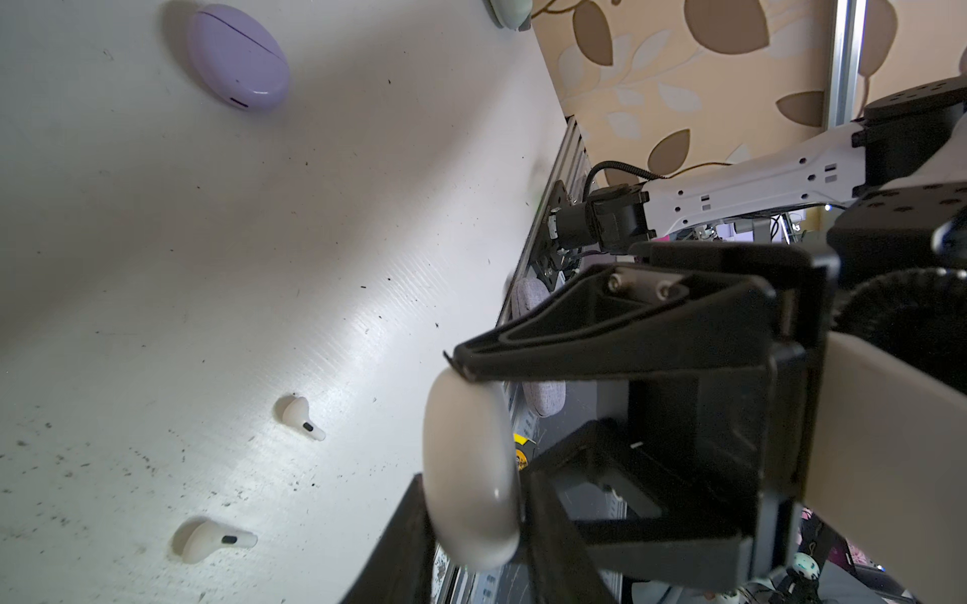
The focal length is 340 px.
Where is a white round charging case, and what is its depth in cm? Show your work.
Pixel: (471, 481)
Endpoints: (422, 473), (514, 463)
Size in pixels = √((514 − 422)² + (473 − 463)²) = 93 px
Real size ≈ 2.1 cm
Depth = focal length × real size ÷ size in pixels = 340 × 2.1 ÷ 93 = 7.7 cm
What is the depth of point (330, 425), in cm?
22.7
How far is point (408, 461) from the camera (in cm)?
27.6
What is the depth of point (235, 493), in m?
0.181
